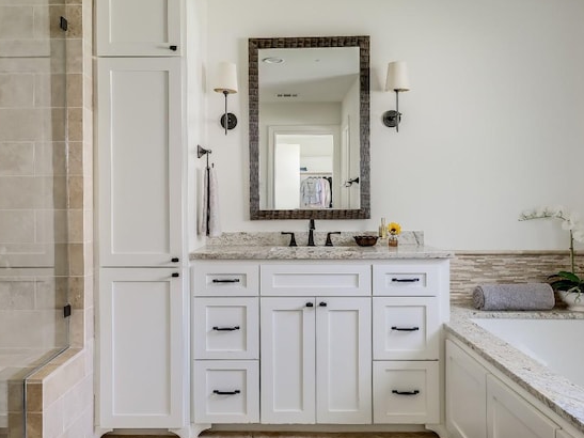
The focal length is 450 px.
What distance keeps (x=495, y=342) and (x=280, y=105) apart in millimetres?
1773

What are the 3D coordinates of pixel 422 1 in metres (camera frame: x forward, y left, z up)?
(2.84, -0.81, 1.36)

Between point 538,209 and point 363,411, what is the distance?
1610 millimetres

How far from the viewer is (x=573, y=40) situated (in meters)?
2.84

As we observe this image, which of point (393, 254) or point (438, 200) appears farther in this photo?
point (438, 200)

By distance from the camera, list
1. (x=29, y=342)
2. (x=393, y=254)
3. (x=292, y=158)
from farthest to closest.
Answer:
(x=292, y=158) > (x=393, y=254) > (x=29, y=342)

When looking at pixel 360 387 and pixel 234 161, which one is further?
pixel 234 161

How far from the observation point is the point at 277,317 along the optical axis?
2.32m

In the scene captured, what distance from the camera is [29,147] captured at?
202cm

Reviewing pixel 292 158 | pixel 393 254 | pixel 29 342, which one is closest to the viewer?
pixel 29 342

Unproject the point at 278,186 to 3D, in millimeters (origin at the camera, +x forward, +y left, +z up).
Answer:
(2817, 88, 204)

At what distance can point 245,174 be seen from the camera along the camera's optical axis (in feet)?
9.30

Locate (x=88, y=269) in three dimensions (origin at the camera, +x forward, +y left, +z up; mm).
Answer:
(2211, 1018, -253)

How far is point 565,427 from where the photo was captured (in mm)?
1362

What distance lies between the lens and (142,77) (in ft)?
7.44

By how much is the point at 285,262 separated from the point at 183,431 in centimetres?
101

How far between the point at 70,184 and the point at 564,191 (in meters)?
2.86

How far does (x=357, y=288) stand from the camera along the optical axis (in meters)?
2.32

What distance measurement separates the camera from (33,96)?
201 centimetres

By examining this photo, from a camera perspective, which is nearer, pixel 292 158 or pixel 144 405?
pixel 144 405

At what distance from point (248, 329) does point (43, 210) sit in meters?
1.14

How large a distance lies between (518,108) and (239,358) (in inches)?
88.7

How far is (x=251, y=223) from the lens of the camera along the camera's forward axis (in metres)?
2.84
